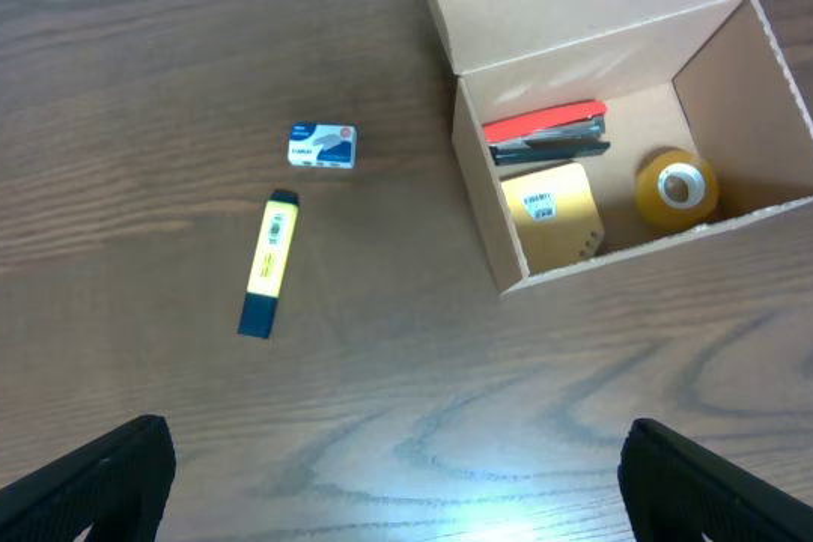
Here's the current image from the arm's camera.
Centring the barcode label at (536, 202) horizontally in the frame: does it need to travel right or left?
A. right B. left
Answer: B.
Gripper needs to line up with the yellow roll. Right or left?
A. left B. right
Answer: B.
